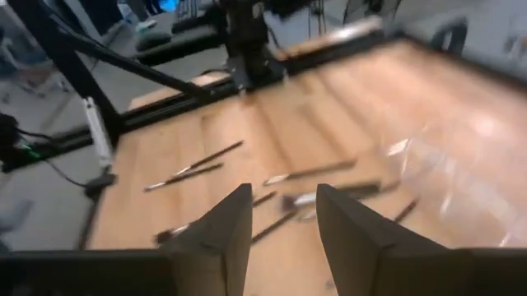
Is the thin dark brush handle @ column 211, row 157 at a distance of less than 80 cm from the tips of the gripper fingers? Answer yes or no.
Yes.
